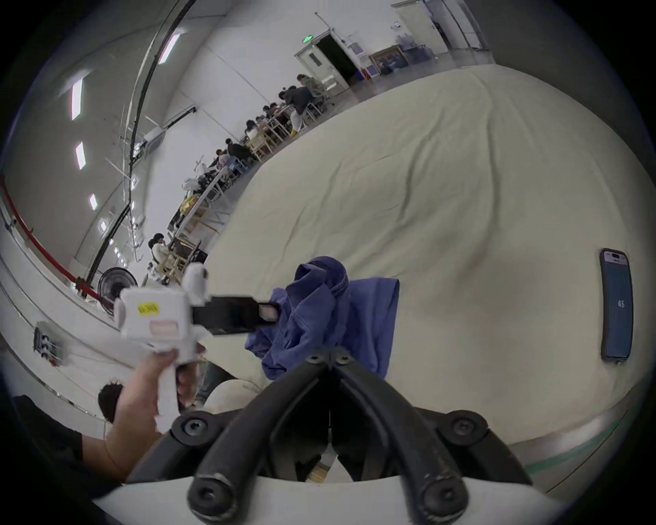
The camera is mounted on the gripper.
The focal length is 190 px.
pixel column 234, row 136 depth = 257.5 inches
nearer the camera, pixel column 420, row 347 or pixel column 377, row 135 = pixel column 420, row 347
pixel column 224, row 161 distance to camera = 200.5 inches
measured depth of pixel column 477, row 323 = 7.1 inches
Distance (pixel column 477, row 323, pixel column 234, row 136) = 368.6 inches
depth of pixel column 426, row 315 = 8.9 inches
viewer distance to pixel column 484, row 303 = 7.3 inches
